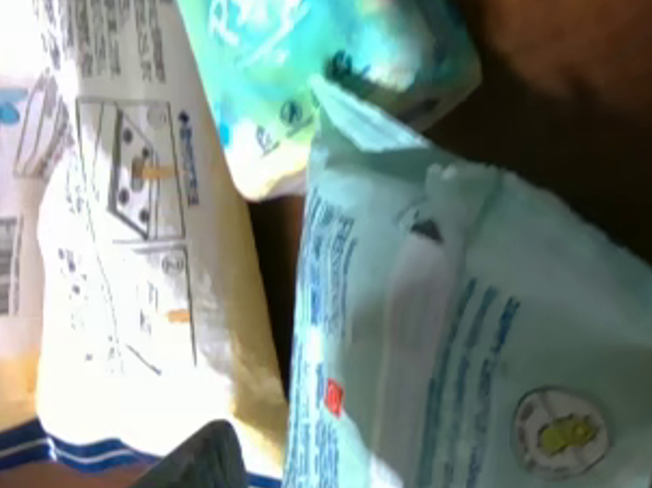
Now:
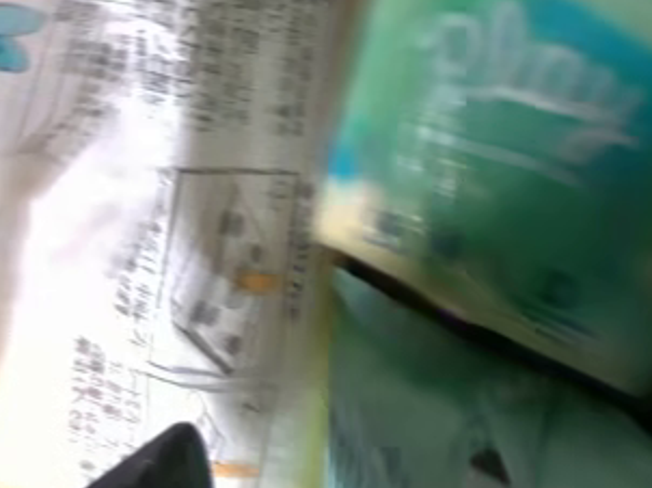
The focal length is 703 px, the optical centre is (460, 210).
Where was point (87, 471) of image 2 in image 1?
[92, 365]
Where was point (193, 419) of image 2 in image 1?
[131, 279]
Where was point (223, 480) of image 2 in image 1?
[163, 323]
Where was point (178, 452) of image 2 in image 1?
on the gripper
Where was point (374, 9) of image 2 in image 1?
out of view
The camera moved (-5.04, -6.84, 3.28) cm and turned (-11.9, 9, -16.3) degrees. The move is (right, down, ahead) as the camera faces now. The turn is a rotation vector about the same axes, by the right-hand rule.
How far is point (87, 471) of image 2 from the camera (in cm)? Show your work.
In image 1: (92, 365)
Lens distortion: small
Without the rotation = (92, 365) rotated by (11.9, -9, 16.3) degrees = (-69, 91)
Parallax in y = 91 - 471 = -380 px
Pixels from centre = 91 - 210 = -119 px
Depth = (focal length · move down - pixels from centre · move ahead) / parallax = (703 · (-6.84) - (-119) · 3.28) / (-380) = (-4808.52 - (-390.32)) / (-380) = -4418.2 / (-380) = 11.6 cm
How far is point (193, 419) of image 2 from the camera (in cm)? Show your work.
In image 1: (131, 279)
Lens distortion: small
Without the rotation = (131, 279) rotated by (11.9, -9, 16.3) degrees = (-6, 11)
Parallax in y = 11 - 419 = -408 px
Pixels from centre = 11 - 210 = -199 px
Depth = (focal length · move down - pixels from centre · move ahead) / parallax = (703 · (-6.84) - (-199) · 3.28) / (-408) = (-4808.52 - (-652.72)) / (-408) = -4155.8 / (-408) = 10.2 cm
